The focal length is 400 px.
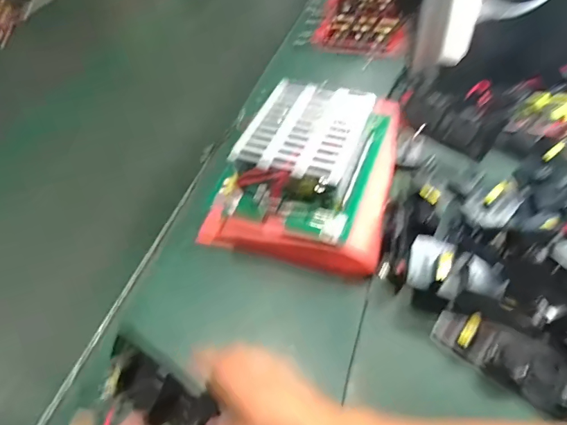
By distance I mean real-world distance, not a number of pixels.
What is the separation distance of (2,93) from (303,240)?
2.311ft

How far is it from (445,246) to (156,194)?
66.6 cm

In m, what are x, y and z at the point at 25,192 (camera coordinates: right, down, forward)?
(-0.499, -0.038, 0.771)

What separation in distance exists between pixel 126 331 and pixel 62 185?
52.7 cm

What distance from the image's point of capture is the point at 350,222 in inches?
18.55

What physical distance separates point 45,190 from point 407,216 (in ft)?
2.297

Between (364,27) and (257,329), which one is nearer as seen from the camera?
(257,329)

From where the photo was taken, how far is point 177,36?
922 millimetres

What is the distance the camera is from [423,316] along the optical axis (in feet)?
1.432

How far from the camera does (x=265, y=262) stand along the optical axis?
523mm

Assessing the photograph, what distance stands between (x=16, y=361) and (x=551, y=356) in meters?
0.763

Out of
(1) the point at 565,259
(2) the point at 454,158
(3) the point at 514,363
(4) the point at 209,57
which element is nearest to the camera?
(3) the point at 514,363

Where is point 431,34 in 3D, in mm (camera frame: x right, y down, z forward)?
(227, -272, 610)

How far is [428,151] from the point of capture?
60.2 cm

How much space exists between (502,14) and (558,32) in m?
0.269

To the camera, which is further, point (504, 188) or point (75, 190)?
point (75, 190)

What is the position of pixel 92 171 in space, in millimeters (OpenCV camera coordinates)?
(-410, -89, 856)

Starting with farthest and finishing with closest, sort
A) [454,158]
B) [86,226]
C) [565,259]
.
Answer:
[86,226] > [454,158] > [565,259]

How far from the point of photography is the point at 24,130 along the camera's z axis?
795mm

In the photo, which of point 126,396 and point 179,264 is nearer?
point 126,396

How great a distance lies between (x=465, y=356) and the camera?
1.337 feet

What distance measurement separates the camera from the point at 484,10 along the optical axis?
0.551 metres

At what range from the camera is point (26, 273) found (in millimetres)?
727
